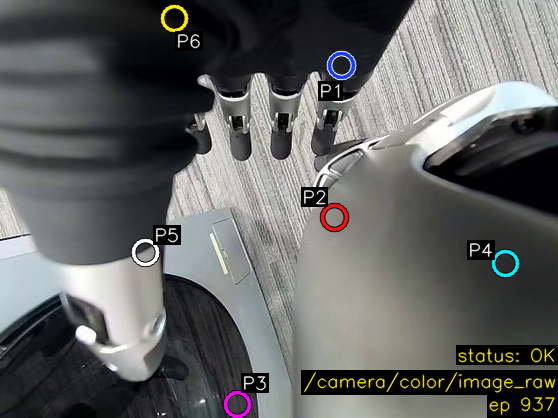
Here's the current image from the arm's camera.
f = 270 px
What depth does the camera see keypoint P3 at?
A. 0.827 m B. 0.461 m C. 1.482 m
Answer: B. 0.461 m
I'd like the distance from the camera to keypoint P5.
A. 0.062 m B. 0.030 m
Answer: A. 0.062 m
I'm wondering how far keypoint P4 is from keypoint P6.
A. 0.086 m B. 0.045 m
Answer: A. 0.086 m
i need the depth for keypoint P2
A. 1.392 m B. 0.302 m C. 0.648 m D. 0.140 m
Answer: D. 0.140 m
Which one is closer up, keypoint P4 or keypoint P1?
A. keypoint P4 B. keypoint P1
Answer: A. keypoint P4
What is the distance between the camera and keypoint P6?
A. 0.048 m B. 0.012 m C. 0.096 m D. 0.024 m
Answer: A. 0.048 m
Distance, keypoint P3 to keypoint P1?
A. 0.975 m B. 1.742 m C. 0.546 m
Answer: C. 0.546 m
